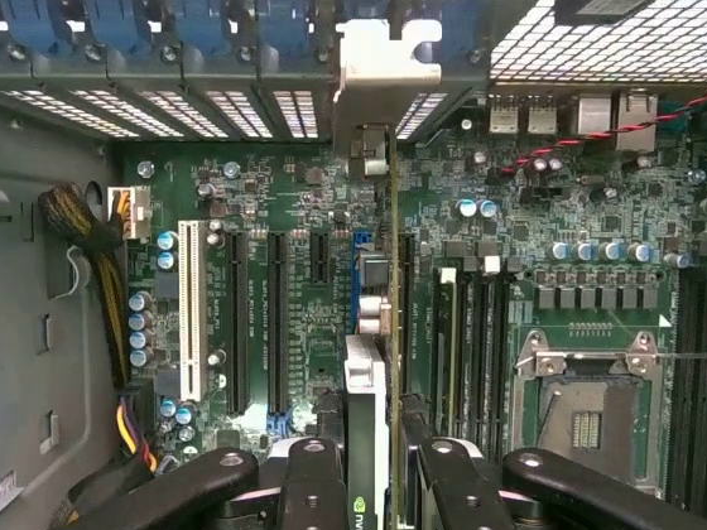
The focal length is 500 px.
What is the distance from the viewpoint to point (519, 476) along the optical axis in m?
0.10

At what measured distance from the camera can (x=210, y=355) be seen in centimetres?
24.4

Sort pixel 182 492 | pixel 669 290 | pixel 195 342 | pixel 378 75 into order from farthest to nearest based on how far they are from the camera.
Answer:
pixel 669 290, pixel 195 342, pixel 378 75, pixel 182 492

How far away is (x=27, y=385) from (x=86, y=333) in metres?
0.04

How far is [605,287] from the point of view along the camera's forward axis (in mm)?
251

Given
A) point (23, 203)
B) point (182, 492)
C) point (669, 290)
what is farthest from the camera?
point (669, 290)

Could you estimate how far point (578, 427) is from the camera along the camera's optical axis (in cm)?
25.6

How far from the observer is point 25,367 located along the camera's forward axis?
0.569 feet

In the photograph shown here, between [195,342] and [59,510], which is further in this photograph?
[195,342]

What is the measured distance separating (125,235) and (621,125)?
22.1 centimetres

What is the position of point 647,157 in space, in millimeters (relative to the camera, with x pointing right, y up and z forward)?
(145, 53, 247)

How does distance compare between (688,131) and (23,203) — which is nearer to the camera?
(23,203)

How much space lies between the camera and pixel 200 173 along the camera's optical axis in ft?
0.78

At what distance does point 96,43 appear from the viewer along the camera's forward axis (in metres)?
0.13

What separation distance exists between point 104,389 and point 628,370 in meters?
0.26

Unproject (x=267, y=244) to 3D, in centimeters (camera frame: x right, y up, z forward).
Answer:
(-4.2, 1.0, 24.2)

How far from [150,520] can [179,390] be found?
170 millimetres

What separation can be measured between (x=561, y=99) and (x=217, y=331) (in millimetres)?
193

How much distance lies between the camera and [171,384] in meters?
0.24

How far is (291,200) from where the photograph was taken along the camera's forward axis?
0.24 metres

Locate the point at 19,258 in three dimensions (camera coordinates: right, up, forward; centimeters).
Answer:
(-11.6, 0.2, 16.8)

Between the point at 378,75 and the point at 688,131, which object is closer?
the point at 378,75

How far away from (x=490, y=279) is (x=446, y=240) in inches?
1.11
